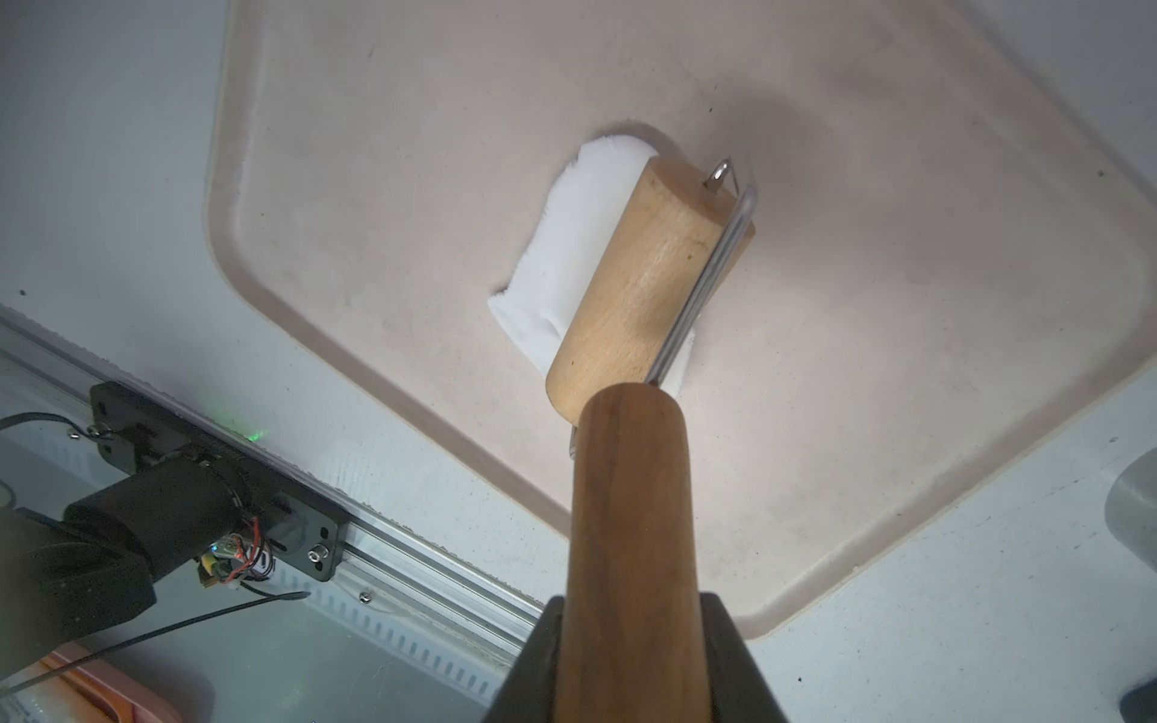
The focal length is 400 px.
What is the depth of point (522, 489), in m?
0.260
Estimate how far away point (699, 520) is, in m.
0.239
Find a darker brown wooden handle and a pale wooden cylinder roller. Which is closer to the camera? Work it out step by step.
Darker brown wooden handle: at (633, 661), depth ≈ 6.3 cm
Pale wooden cylinder roller: at (669, 229), depth ≈ 12.5 cm
Depths: 6.3 < 12.5
Closer to the camera: darker brown wooden handle
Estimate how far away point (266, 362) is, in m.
0.273
